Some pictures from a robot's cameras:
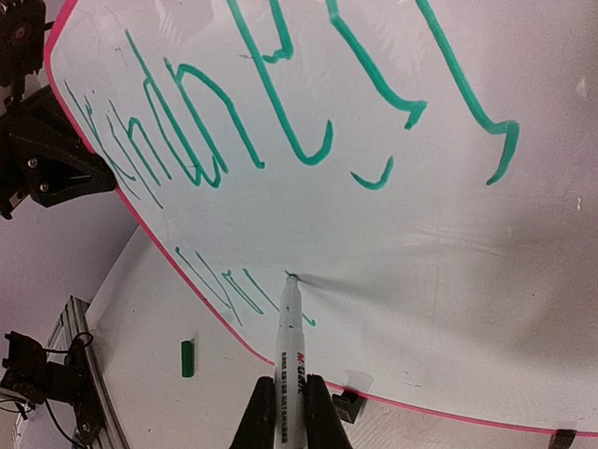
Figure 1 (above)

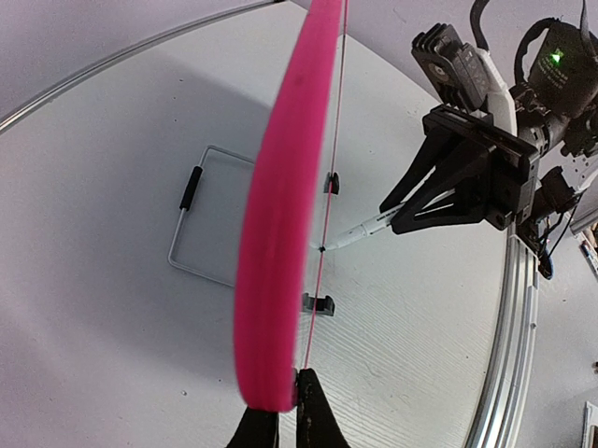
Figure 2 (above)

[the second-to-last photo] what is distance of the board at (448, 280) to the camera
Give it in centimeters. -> 9.1 centimeters.
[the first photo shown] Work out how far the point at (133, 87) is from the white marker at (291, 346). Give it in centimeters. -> 10.7 centimeters.
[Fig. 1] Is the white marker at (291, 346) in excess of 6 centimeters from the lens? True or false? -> True.
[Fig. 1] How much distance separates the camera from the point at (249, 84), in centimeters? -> 7.8 centimeters.
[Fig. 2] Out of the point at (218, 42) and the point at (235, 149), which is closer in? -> The point at (235, 149).
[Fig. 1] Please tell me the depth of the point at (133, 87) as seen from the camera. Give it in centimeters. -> 10.1 centimeters.
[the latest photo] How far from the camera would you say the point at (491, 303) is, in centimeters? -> 41.8 centimeters.
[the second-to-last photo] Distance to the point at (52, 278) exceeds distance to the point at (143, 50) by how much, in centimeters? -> 42.0 centimeters.
